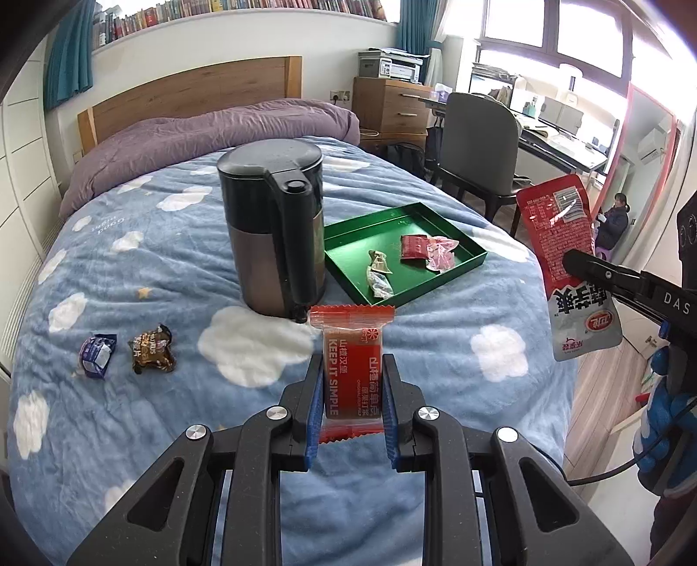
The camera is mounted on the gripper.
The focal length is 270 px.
Input: The green tray at pixel (344,235) closer than 1100 mm to the lens?
A. No
B. Yes
Output: B
Input: What's the depth of the point at (394,175) in this frame?
A. 805 mm
B. 1307 mm
Output: A
Input: What's the extra depth of the purple duvet at pixel (209,130) beyond the brown wrapped candy at pixel (153,352)?
A. 275 mm
B. 646 mm
C. 180 mm
D. 422 mm
Output: B
Input: For this image, determine the depth of the dark kettle at pixel (274,226).
A. 142 mm
B. 71 mm
C. 287 mm
D. 35 mm
Output: C
Input: So how far away from us is the red-orange snack bar at pixel (353,370) in this picture?
A. 107 mm
B. 69 mm
Output: A
Input: Where along the depth axis is the blue cloud blanket at pixel (435,339), counting from the camera?
A. 1142 mm
B. 658 mm
C. 379 mm
Output: C
